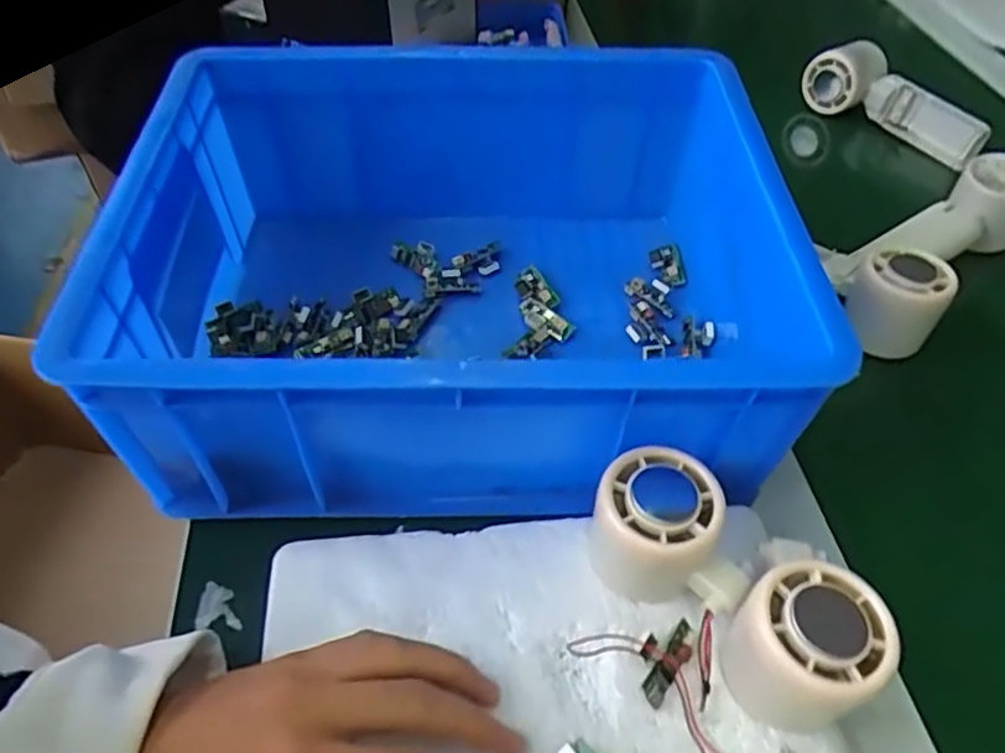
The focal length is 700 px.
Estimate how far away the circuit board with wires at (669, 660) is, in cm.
31.0
